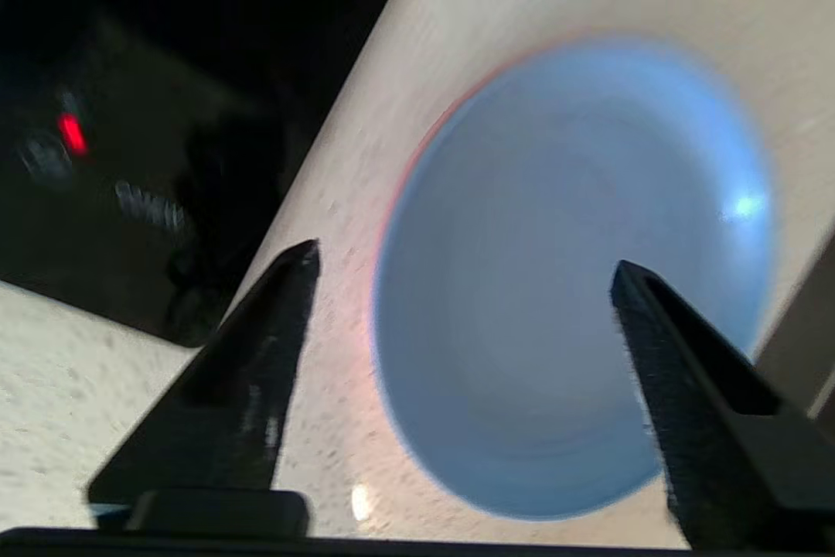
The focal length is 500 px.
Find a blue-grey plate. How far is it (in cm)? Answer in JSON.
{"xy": [572, 271], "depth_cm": 24.7}
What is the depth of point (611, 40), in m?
0.226
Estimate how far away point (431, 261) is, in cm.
21.7
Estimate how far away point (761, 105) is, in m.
0.269
